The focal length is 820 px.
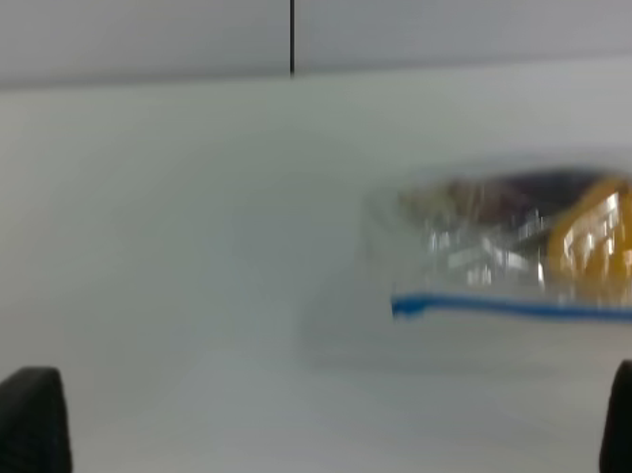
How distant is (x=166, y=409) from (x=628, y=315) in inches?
11.02

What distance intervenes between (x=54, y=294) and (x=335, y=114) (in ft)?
0.90

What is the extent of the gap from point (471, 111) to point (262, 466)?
1.200ft

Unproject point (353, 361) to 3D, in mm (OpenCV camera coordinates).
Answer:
(22, 73, 488)

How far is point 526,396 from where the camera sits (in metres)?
0.47

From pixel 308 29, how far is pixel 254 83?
69mm

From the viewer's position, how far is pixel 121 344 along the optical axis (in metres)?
0.50

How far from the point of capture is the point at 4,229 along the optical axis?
587 mm

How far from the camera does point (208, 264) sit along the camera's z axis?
554mm

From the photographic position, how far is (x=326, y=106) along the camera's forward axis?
69.2cm

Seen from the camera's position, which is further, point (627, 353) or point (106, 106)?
point (106, 106)

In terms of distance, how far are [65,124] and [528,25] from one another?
0.40m

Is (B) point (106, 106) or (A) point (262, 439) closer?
(A) point (262, 439)

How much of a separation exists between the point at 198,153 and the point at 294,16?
0.471 ft

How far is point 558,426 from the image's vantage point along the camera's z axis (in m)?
0.45

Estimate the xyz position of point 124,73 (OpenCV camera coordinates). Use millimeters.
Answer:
(-167, -142, 714)

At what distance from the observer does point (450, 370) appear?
1.580 feet

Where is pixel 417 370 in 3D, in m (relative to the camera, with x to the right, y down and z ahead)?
(0.059, 0.078, 0.482)

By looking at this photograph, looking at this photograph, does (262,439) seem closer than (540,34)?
Yes

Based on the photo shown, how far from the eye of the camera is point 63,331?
514 millimetres

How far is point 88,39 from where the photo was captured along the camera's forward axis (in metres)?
0.68
